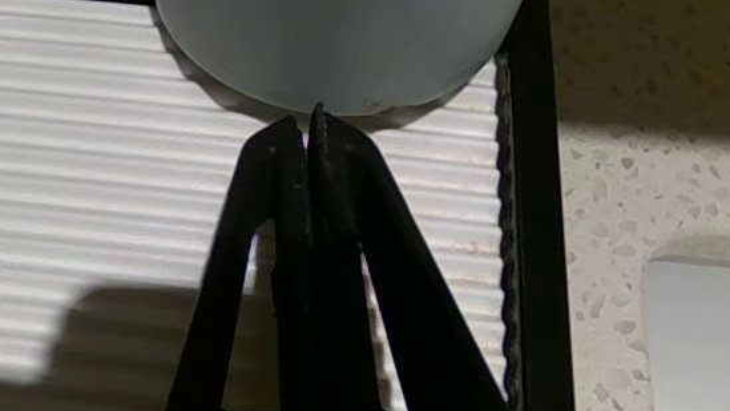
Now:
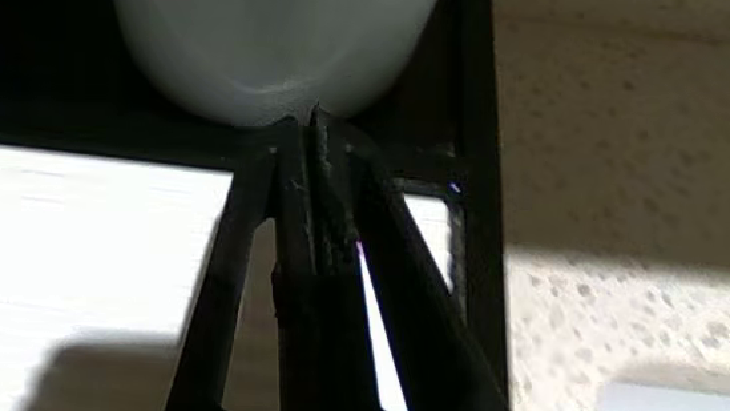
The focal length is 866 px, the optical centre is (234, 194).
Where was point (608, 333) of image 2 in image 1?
[653, 205]
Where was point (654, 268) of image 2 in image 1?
[701, 141]
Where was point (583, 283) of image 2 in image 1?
[626, 157]
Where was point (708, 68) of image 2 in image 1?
out of view
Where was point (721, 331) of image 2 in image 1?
out of view
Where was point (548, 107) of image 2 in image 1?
out of view
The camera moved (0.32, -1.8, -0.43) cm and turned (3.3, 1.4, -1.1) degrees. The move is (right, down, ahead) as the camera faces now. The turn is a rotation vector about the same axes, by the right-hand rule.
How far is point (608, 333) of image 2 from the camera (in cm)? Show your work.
Match in image 1: (653, 205)
Lens distortion: small
Corrected for the turn = (653, 205) rotated by (-3.3, -1.4, 1.1) degrees = (627, 262)
Shift in y = 262 - 333 = -71 px
Pixels from centre = 262 - 194 = 68 px
Depth = (focal length × move down - pixels from centre × move ahead) / shift = (866 × (-1.8) - 68 × (-0.43)) / (-71) = (-1558.8 - (-29.24)) / (-71) = -1529.56 / (-71) = 21.5 cm
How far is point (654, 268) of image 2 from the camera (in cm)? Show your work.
Match in image 1: (701, 141)
Lens distortion: small
Corrected for the turn = (701, 141) rotated by (-3.3, -1.4, 1.1) degrees = (674, 200)
Shift in y = 200 - 268 = -68 px
Pixels from centre = 200 - 194 = 6 px
Depth = (focal length × move down - pixels from centre × move ahead) / shift = (866 × (-1.8) - 6 × (-0.43)) / (-68) = (-1558.8 - (-2.58)) / (-68) = -1556.22 / (-68) = 22.9 cm
